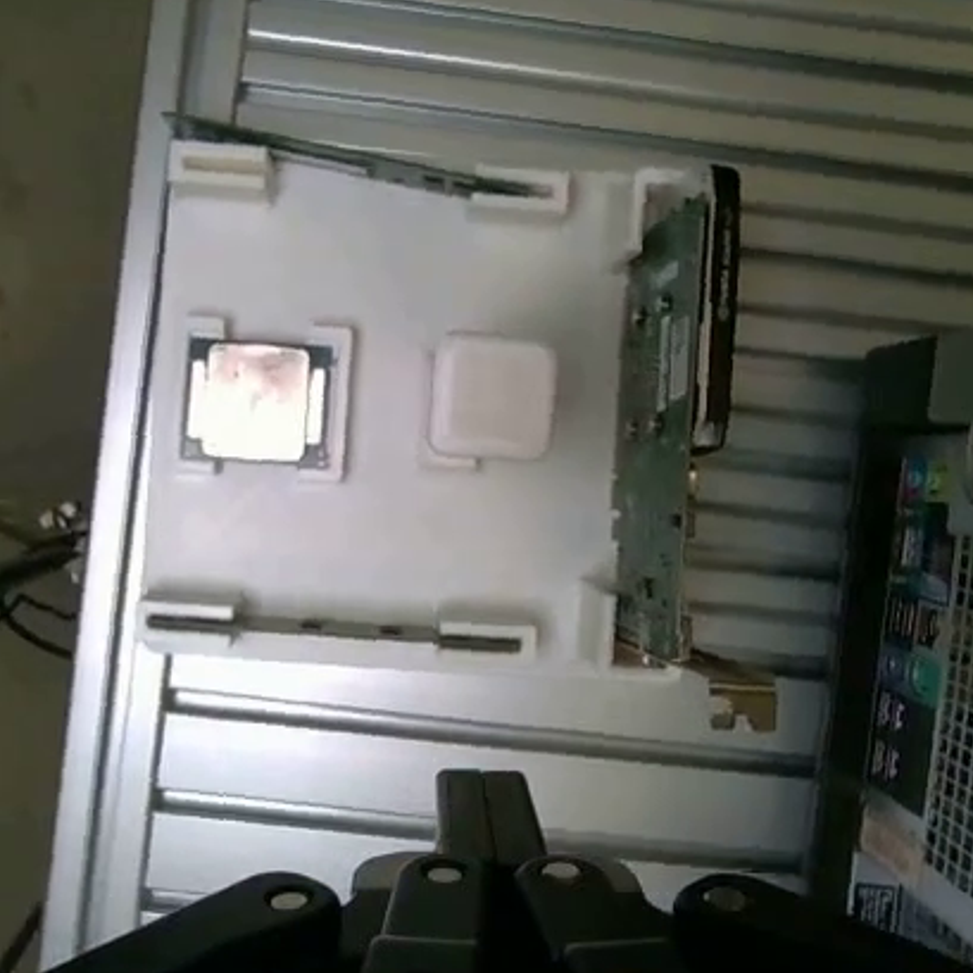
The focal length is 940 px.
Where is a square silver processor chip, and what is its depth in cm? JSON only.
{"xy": [258, 398], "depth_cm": 34.2}
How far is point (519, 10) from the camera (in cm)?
36.9
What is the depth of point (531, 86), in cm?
36.9
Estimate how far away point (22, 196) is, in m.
1.23
